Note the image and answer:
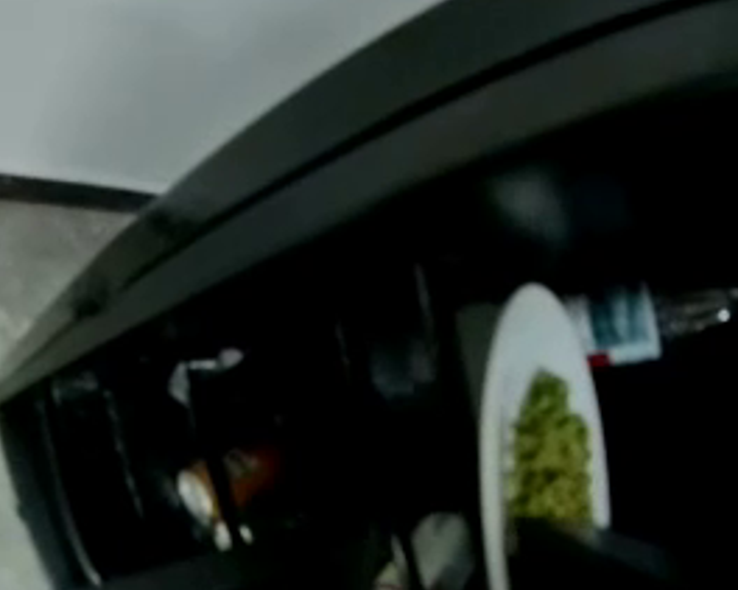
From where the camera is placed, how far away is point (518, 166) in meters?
0.068

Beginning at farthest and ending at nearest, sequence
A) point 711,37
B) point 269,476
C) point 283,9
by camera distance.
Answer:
1. point 269,476
2. point 283,9
3. point 711,37

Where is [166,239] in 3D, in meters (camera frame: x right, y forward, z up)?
(-0.061, 0.124, 0.017)

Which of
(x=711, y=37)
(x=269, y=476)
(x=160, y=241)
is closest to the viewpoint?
(x=711, y=37)

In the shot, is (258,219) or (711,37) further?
(258,219)

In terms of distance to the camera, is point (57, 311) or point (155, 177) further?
point (155, 177)

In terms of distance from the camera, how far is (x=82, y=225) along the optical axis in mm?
654

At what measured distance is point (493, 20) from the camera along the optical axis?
2.50 inches

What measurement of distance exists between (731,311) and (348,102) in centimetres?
30.6

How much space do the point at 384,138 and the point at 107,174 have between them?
66.3 centimetres

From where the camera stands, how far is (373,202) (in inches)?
3.19

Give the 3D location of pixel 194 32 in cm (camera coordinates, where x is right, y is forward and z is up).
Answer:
(-17.8, 37.6, 25.8)

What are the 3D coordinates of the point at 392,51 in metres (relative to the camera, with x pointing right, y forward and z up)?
(0.003, 0.076, 0.047)

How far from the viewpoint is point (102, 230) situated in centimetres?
68.0

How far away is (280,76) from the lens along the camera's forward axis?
0.471 meters

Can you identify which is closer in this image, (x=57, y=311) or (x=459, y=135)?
(x=459, y=135)

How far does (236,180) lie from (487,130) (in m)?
0.064

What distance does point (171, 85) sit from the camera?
446mm

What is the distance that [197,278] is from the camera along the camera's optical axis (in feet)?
0.380

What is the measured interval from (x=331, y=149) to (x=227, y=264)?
0.041 m

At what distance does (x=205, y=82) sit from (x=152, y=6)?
0.123 meters

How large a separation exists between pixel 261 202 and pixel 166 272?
0.048 m

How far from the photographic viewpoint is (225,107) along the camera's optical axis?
509mm
